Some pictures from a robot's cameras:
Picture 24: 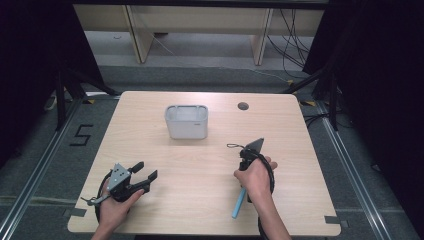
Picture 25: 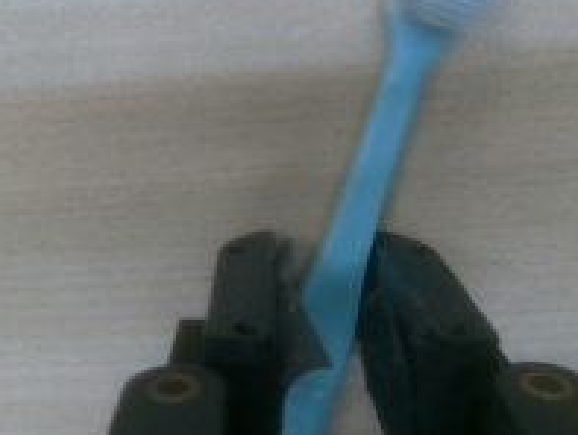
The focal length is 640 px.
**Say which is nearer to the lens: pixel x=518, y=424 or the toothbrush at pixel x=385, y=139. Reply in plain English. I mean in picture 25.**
Out of pixel x=518, y=424 and the toothbrush at pixel x=385, y=139, closest to the camera is pixel x=518, y=424.

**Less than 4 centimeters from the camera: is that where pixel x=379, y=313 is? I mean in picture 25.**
Nope.

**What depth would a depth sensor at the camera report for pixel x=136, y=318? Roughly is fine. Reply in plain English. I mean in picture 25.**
The distance between the lens and pixel x=136, y=318 is 11 centimeters.

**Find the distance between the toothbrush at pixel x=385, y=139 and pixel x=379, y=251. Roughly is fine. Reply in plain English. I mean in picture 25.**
The vector from the toothbrush at pixel x=385, y=139 to pixel x=379, y=251 has a length of 2 centimeters.

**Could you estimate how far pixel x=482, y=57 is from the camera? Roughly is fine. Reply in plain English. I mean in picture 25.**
From where the picture was taken, pixel x=482, y=57 is about 10 centimeters away.

